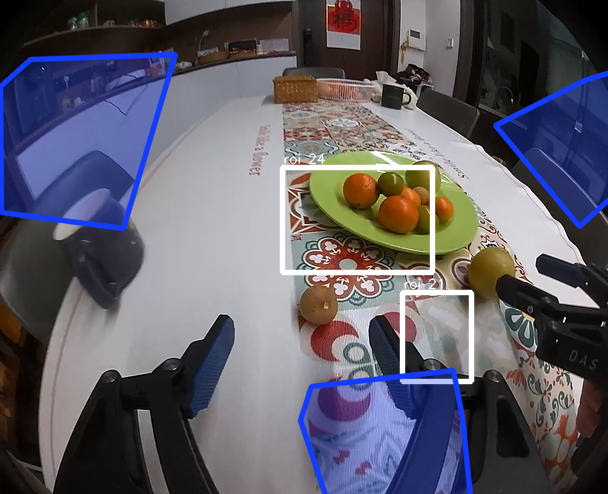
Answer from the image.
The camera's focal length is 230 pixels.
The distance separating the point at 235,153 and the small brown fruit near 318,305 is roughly thirty-five centimetres.
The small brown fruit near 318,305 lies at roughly sixteen centimetres from the camera.
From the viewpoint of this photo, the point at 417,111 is seventy-four centimetres away.
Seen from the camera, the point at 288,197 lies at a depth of twenty-nine centimetres.
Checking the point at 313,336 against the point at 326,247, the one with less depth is the point at 313,336.
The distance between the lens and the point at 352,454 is eleven centimetres.
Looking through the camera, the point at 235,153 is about thirty-nine centimetres away.
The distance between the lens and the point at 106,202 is fifteen centimetres.
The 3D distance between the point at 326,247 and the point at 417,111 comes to ninety-one centimetres.
